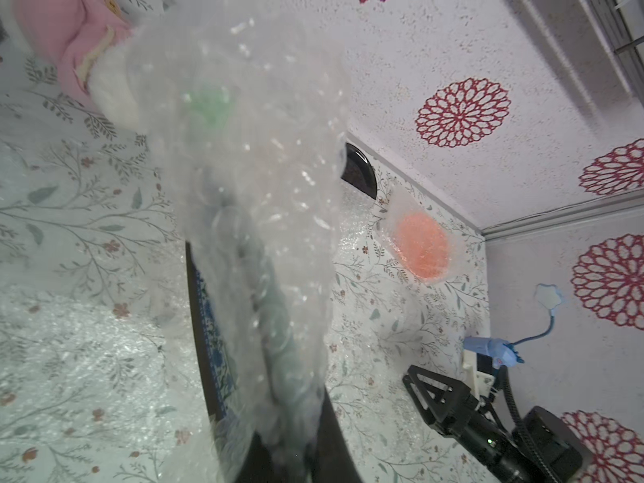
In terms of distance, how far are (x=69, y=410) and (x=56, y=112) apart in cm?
32.4

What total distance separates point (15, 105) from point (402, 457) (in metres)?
0.747

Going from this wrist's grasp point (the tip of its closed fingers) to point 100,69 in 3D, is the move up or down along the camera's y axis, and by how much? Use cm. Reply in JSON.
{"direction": "up", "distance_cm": 20.7}

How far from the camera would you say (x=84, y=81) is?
0.250 m

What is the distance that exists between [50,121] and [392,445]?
2.240ft

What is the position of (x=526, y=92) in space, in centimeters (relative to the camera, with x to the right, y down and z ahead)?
(37.4, -25.8, 52.2)

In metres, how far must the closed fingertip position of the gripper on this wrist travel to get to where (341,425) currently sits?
0.417

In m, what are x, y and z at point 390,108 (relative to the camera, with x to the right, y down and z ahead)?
(0.144, -0.268, 0.590)

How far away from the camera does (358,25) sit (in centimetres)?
45.3

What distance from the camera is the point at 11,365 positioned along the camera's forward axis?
248 mm

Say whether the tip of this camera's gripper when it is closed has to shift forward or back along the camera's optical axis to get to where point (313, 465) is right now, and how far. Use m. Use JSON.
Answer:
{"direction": "back", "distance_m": 0.036}

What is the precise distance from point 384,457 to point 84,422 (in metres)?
0.447

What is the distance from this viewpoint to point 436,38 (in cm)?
45.8

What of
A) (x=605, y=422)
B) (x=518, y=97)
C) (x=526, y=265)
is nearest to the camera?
(x=518, y=97)

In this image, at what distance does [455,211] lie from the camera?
84.6 cm

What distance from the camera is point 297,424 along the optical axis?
0.067 metres

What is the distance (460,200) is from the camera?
0.826 meters

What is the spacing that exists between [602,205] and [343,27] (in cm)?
75.2

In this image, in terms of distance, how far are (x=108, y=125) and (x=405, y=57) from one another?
0.486m

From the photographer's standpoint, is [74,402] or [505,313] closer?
[74,402]

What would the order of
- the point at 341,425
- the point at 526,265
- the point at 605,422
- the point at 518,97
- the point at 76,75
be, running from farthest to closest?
the point at 526,265 > the point at 605,422 > the point at 518,97 > the point at 341,425 > the point at 76,75

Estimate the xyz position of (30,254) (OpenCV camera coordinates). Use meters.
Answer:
(-0.317, 0.013, 0.271)

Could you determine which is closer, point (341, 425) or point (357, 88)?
point (341, 425)

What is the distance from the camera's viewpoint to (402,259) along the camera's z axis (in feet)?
2.003

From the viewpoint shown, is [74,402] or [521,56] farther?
[521,56]

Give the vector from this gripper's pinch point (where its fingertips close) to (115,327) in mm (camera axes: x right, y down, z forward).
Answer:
(-237, 44, 206)

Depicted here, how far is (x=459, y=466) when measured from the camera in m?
0.578
